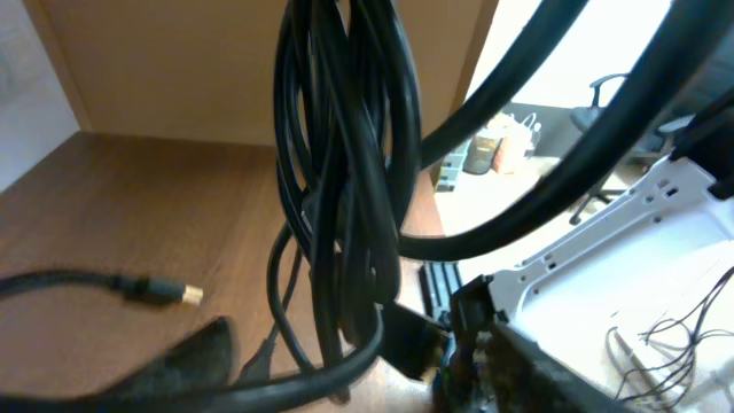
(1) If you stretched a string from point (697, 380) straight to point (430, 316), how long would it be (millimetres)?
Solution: 1382 millimeters
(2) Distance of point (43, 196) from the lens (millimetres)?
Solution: 661 millimeters
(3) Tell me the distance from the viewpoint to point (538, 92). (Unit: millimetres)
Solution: 2363 millimeters
